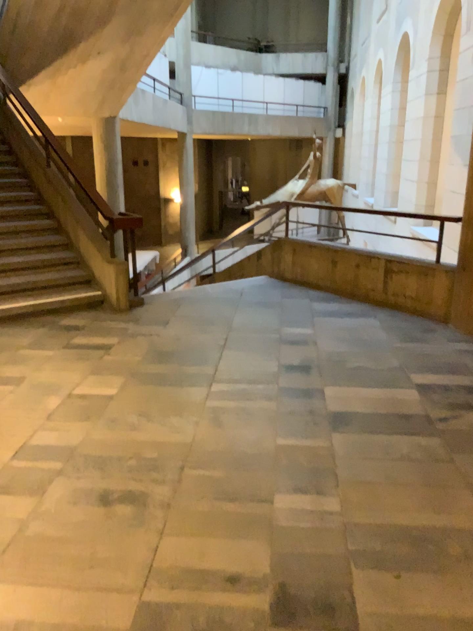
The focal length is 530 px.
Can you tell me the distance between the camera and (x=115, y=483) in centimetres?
251

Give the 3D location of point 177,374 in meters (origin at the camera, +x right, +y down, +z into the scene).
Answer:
(-0.41, 0.47, 3.74)

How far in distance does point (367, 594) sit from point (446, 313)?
341 centimetres

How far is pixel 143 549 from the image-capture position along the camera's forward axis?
2090 millimetres

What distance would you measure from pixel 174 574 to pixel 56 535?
1.81 ft

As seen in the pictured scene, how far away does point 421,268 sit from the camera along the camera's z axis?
500 cm

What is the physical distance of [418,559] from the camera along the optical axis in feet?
6.71

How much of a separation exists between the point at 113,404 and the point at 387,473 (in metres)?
1.68

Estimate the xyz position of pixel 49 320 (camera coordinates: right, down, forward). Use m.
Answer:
(-1.70, 0.11, 4.80)

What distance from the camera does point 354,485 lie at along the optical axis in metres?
2.49

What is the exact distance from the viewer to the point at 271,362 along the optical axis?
3.94 metres

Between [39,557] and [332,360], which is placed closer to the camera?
[39,557]

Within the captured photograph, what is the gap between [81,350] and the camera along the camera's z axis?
4184mm

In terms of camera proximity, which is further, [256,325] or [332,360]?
[256,325]

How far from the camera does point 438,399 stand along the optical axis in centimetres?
335

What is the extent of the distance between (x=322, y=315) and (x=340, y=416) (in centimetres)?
188

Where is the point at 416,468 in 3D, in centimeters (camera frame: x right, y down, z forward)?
(90, 80, 264)

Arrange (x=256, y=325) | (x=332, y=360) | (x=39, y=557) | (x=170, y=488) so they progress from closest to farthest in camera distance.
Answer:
(x=39, y=557) < (x=170, y=488) < (x=332, y=360) < (x=256, y=325)

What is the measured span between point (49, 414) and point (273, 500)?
154 cm

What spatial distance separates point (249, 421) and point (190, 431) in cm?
35

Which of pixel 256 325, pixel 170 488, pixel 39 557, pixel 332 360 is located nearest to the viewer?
pixel 39 557

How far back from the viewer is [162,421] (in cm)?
308
